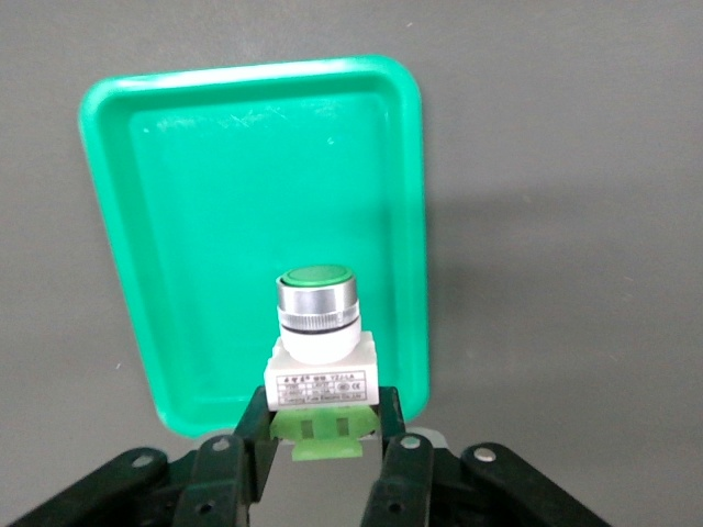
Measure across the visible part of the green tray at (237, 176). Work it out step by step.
Real size ~ 26.4 cm
Edge pixels: (116, 259), (424, 233)
Size in pixels = sqrt((424 - 116)**2 + (259 - 233)**2) = 309 px
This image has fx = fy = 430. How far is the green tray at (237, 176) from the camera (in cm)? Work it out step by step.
Distance from the camera = focal length * real size / size in pixels = 430 * 26.4 / 309 = 36.7 cm
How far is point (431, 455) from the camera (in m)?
0.11
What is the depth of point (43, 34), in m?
0.33
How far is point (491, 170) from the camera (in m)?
0.37
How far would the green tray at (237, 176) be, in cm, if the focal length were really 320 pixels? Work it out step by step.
Distance from the camera = focal length * real size / size in pixels = 320 * 26.4 / 309 = 27.3 cm
